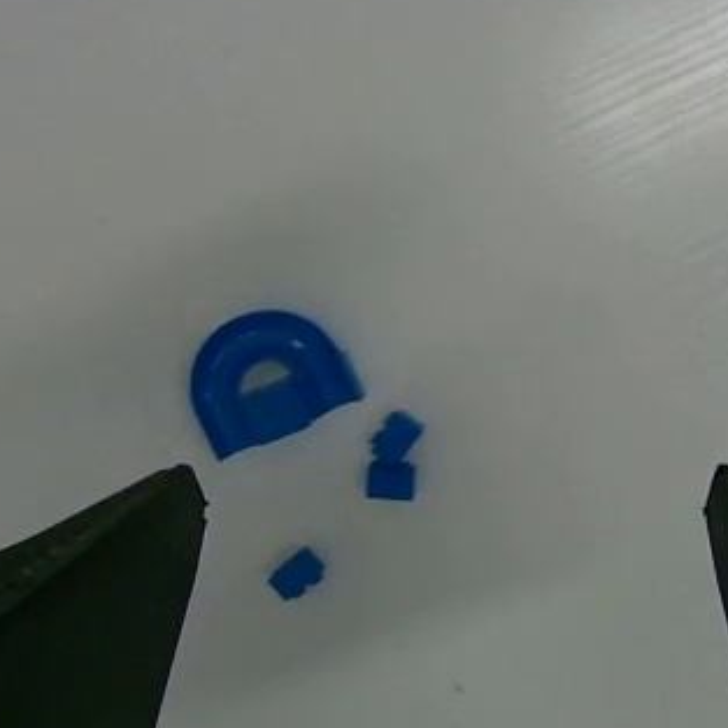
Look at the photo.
Q: I'm curious how wide the blue curved lego near (322,384) is. Answer in inches. Number only.
A: 1.8
